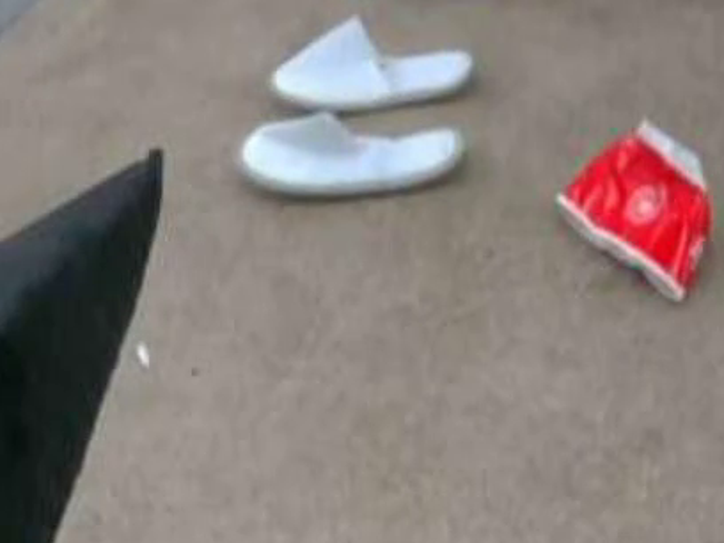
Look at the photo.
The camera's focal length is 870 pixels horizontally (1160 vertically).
**In this image, is the red snack bag narrower than 200 mm? Answer in JSON.**
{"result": true}

**What distance is the red snack bag from the camera at? Measure in mm. Answer in JSON.**
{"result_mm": 832}

